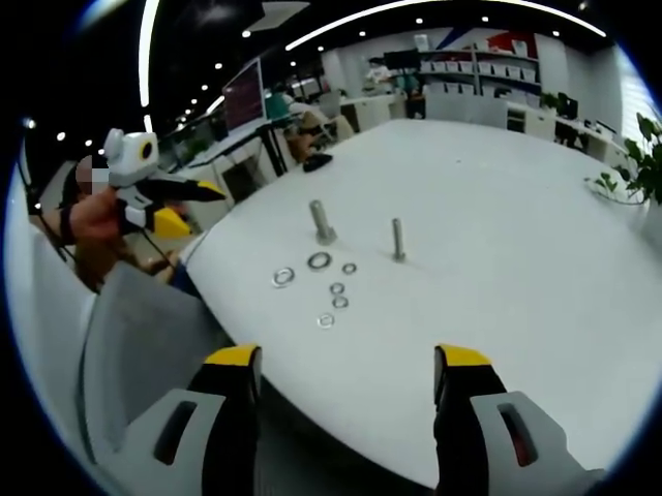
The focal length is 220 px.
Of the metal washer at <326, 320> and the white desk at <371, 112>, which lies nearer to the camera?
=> metal washer
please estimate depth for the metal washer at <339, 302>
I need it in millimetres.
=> 253
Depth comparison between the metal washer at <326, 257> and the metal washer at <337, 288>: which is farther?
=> metal washer at <326, 257>
